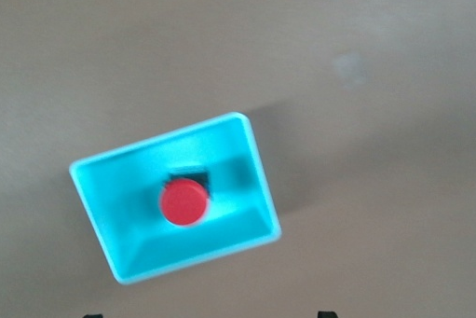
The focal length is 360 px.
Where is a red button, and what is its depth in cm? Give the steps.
Location: (183, 199)
Opposite edges: (173, 223), (194, 181)
Apparent size = √((194 - 173)² + (223 - 181)²) = 47 px
True size ≈ 3.7 cm
Depth = focal length · true size / apparent size = 360 · 3.7 / 47 = 28.3 cm
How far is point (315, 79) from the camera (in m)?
0.344
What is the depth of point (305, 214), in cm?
37.6
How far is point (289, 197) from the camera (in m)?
0.370
